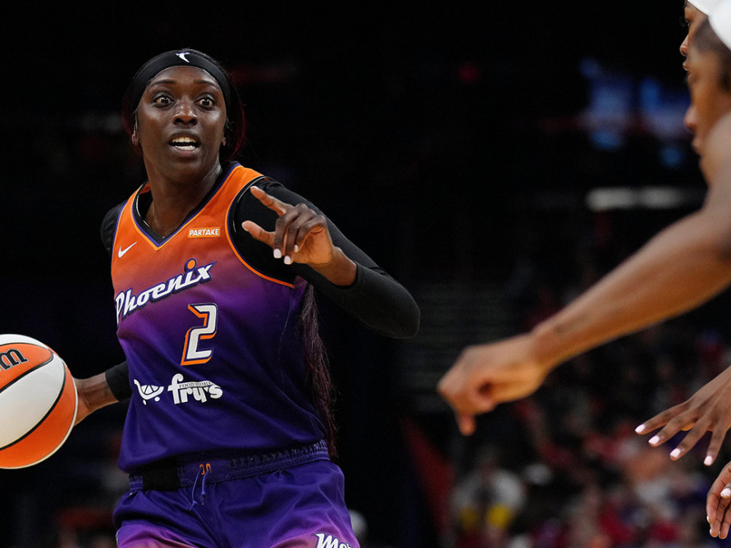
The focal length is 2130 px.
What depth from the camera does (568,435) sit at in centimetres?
2316

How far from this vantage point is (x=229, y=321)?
6315 millimetres

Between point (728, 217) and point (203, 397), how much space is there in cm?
284

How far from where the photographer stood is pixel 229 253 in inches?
253

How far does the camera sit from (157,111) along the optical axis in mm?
6813

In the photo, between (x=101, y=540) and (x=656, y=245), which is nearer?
(x=656, y=245)

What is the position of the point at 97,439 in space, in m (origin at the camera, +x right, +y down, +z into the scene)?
(-3.11, 1.92, 24.71)

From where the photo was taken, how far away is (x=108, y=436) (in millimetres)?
24649

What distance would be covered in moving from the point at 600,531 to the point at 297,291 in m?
12.8

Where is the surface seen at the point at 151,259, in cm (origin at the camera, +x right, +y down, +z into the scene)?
(-67, -4, 667)

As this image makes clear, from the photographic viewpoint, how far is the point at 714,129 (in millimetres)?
4100

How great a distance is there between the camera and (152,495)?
6.28 m

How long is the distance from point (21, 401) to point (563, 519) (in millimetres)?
13673

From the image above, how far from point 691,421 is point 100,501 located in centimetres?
1781

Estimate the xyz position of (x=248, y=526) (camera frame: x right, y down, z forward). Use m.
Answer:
(-0.33, 0.72, 6.05)

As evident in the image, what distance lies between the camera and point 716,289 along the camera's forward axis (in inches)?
146

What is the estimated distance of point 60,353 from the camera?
2447 centimetres

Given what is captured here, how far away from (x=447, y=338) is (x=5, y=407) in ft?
73.0

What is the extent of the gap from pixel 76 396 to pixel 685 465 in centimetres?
1337

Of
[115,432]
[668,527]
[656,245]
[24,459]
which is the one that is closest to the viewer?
[656,245]

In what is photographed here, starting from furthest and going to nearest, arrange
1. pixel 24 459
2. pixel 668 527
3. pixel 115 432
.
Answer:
pixel 115 432 → pixel 668 527 → pixel 24 459

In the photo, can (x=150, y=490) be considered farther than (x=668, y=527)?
No
